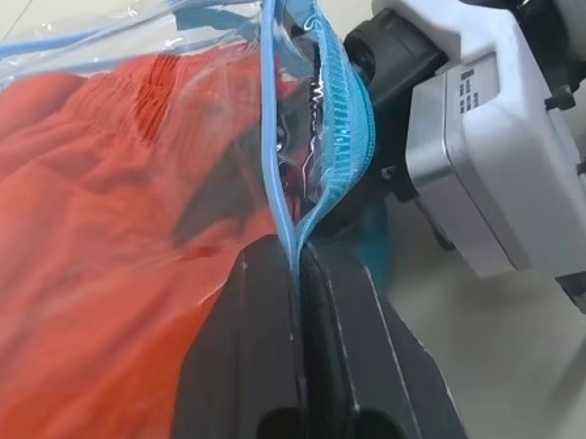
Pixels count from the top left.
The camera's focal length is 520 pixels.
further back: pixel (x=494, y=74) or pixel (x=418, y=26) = pixel (x=418, y=26)
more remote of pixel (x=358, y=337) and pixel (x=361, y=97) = pixel (x=361, y=97)
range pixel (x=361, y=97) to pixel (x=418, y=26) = 59 millimeters
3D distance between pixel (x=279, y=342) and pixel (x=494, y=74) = 90 millimeters
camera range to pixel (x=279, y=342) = 64 millimeters
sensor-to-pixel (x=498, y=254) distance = 131 millimeters
